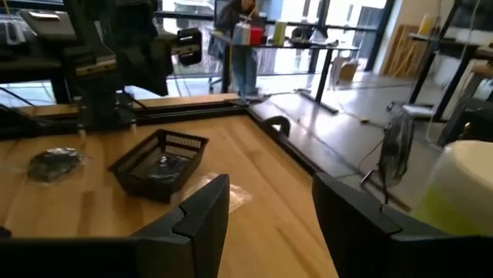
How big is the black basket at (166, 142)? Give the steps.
True size ≈ 16.4 cm
Edge pixels: (127, 193), (199, 137)
Size in the image = √((199 − 127)² + (193 − 137)²) = 91 px
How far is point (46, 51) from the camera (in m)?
0.819
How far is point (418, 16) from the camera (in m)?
4.242
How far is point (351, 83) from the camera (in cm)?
433.9
